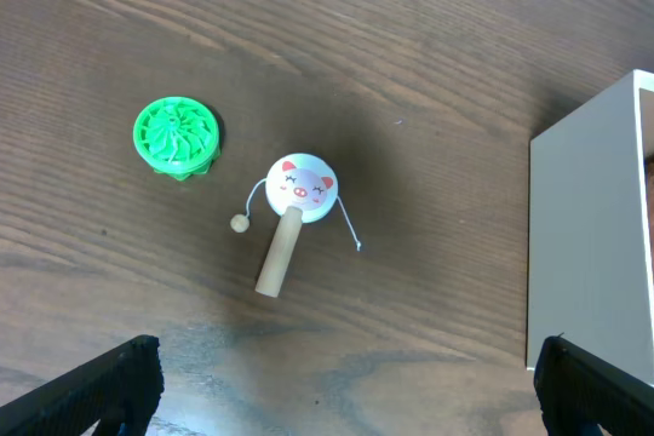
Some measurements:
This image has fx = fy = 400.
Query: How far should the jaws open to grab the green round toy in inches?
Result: Around 2.0 inches
